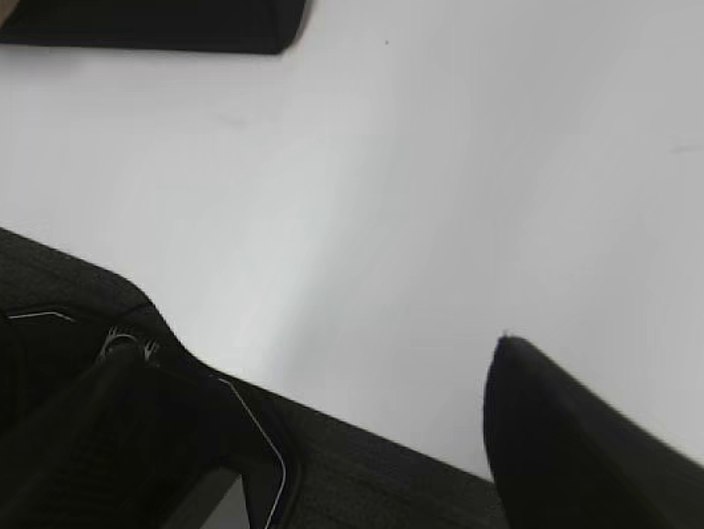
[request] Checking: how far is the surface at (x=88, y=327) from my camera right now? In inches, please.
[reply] 39.8 inches.
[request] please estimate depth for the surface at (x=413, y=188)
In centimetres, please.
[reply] 29.9 centimetres.
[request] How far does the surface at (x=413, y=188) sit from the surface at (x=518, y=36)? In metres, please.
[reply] 0.085 metres.
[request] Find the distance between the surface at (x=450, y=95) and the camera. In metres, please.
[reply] 0.301 metres.
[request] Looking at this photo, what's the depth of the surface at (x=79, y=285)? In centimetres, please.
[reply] 101.8 centimetres.
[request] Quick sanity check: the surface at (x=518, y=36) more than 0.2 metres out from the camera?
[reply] Yes.
